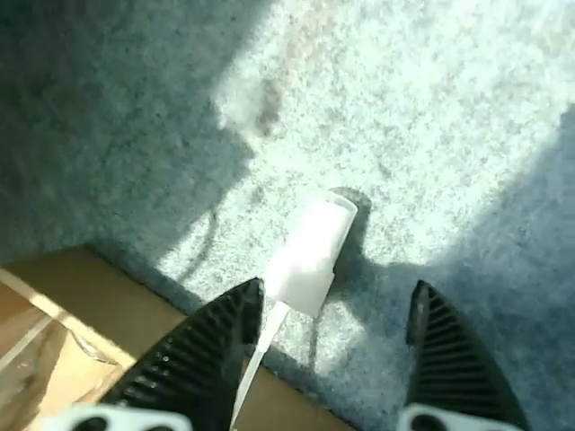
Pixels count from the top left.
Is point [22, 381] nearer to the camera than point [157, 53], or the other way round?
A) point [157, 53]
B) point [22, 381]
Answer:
A
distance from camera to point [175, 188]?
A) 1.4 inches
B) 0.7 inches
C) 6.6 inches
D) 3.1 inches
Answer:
C
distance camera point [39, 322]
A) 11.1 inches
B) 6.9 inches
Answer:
B
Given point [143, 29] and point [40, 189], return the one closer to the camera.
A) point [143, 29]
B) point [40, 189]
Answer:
A
